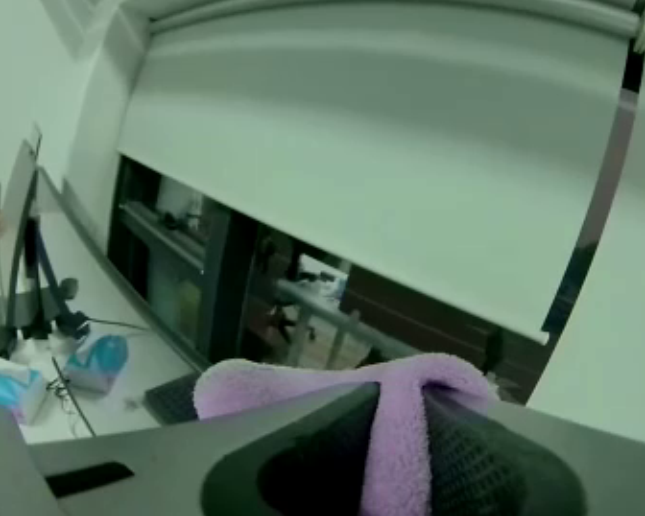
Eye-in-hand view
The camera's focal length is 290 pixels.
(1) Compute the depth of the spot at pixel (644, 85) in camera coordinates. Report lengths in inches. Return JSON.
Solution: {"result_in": 10}
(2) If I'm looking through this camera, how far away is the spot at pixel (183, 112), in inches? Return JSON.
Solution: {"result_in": 37}
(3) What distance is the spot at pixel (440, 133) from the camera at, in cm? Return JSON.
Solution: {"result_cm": 47}
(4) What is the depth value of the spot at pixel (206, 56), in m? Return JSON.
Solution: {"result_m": 0.88}
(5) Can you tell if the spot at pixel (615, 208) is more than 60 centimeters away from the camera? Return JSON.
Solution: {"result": false}
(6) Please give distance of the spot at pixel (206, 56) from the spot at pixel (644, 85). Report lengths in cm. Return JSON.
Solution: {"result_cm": 120}
